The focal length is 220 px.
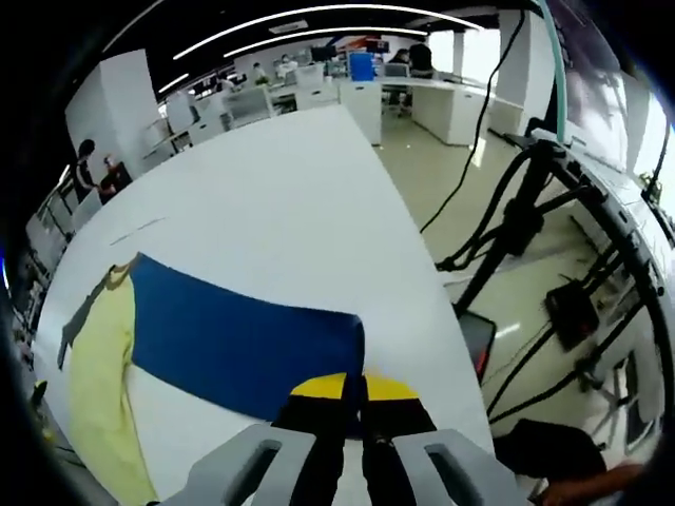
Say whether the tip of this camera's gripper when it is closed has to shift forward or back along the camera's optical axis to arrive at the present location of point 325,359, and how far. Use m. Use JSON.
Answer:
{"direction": "forward", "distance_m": 0.042}

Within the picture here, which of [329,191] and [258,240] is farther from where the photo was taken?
[329,191]

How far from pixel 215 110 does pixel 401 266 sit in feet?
8.446

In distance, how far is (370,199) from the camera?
0.958 ft

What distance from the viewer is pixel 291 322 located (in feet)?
0.627

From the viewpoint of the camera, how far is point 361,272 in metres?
0.222

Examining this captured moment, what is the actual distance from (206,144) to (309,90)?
1.538 meters

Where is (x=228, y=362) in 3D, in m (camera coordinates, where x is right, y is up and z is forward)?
(-0.109, -0.081, 0.167)

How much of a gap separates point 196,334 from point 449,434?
0.233 m

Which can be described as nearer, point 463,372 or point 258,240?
point 463,372

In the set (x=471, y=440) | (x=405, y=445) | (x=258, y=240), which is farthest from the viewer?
(x=258, y=240)

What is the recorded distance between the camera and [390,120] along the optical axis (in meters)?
2.912

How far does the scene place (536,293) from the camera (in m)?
1.044

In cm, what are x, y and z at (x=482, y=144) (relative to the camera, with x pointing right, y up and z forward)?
(183.3, 175.6, 232.6)

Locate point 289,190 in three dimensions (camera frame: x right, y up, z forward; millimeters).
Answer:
(-96, 130, 330)

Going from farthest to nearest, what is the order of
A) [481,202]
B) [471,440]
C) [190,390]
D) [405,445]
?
[481,202] > [190,390] > [471,440] > [405,445]

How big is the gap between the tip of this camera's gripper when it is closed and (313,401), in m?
0.054

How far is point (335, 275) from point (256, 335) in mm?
96

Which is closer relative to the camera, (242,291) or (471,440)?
(471,440)

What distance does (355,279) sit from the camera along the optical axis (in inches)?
8.56

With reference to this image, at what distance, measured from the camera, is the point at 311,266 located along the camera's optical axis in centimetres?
23.3

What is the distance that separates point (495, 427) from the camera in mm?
714

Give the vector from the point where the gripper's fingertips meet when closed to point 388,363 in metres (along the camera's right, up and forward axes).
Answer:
(0.020, -0.018, 0.039)

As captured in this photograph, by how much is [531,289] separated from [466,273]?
1.572 feet

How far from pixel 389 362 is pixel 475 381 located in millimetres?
76

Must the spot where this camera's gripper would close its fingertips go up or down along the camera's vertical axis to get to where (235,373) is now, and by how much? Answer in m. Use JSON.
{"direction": "down", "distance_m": 0.033}

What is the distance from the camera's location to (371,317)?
19.2 cm
